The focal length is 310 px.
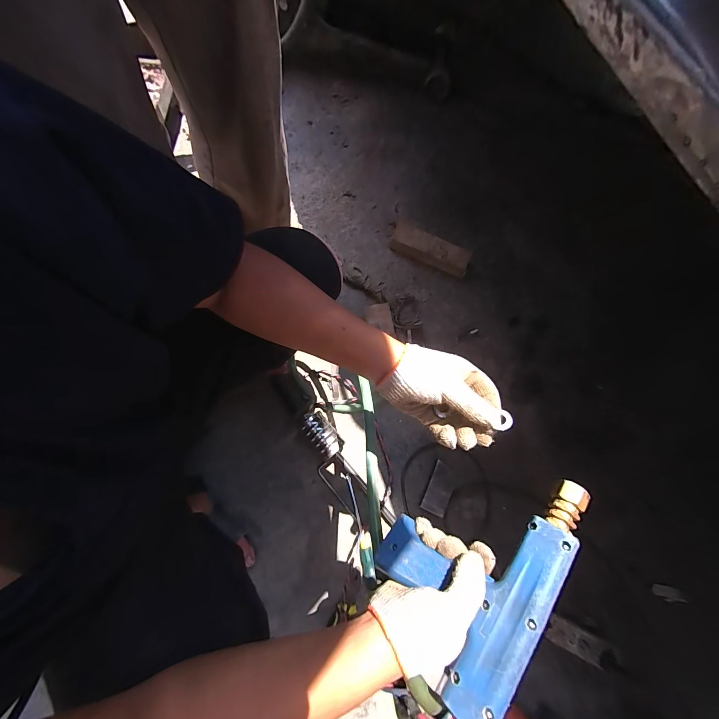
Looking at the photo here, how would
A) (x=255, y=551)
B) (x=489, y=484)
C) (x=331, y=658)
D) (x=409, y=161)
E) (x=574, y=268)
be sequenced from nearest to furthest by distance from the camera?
(x=331, y=658) → (x=255, y=551) → (x=489, y=484) → (x=574, y=268) → (x=409, y=161)

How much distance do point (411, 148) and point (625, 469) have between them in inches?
43.29

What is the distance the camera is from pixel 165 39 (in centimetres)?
34.7

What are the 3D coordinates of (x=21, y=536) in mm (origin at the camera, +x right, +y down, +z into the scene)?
(-199, 104, 183)

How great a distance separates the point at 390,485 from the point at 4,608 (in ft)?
2.070

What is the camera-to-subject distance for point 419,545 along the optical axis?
32.8cm

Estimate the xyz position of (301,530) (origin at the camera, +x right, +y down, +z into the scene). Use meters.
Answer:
(-0.130, 0.381, 0.697)

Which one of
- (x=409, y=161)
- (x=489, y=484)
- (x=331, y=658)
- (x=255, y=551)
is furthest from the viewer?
(x=409, y=161)

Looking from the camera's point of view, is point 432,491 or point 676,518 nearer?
point 432,491

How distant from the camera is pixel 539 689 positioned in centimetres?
66.5

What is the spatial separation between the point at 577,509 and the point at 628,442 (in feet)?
2.396

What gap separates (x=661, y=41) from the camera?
214mm

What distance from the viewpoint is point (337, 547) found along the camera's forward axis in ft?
2.279

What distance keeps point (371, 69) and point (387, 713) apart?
5.402 feet

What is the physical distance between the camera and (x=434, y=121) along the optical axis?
0.979m

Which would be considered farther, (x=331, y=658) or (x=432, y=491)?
(x=432, y=491)

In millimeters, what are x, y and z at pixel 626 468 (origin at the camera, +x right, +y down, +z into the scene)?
(711, 288, 831)

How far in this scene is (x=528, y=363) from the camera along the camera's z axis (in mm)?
853

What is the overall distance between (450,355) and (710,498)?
0.932 meters

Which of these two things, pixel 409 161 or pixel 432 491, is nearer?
pixel 432 491

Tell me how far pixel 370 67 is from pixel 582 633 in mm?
1598

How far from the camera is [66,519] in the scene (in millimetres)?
216

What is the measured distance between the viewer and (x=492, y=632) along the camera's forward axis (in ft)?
0.852
